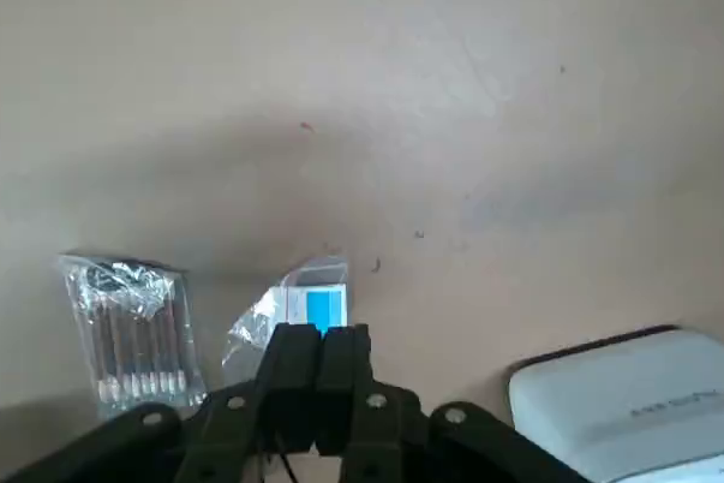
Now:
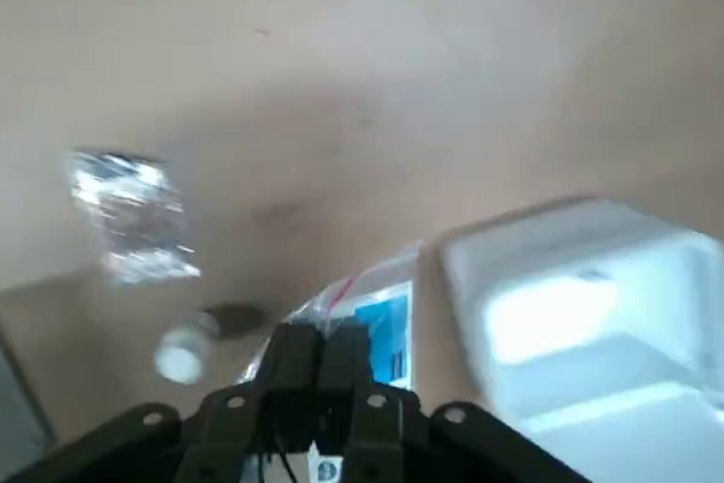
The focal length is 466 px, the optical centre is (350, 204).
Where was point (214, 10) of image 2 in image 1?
[249, 98]
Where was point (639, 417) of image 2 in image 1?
out of view
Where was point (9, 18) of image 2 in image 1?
[7, 97]
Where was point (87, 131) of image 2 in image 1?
[86, 229]
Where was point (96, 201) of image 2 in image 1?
[90, 311]
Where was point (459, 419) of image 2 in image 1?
on the gripper
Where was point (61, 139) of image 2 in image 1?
[55, 238]
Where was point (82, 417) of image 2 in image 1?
out of view
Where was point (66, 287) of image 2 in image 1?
[42, 413]
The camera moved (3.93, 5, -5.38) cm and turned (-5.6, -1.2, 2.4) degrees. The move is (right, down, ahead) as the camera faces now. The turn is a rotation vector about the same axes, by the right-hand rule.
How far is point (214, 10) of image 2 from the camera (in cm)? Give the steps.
Match in image 1: (249, 98)
Lens distortion: small
Without the rotation = (249, 98) rotated by (5.6, 1.2, -2.4) degrees = (251, 54)
Shift in y = 54 - 10 = 44 px
Pixels from centre = 54 - 204 = -150 px
Depth = (focal length * move down - pixels from centre * move ahead) / shift = (466 * 5 - (-150) * (-5.38)) / 44 = (2330 - 807) / 44 = 1523 / 44 = 34.6 cm
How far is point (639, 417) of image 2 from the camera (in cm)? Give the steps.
Match in image 1: out of view, so can't triangulate
Estimated depth: about 31.0 cm
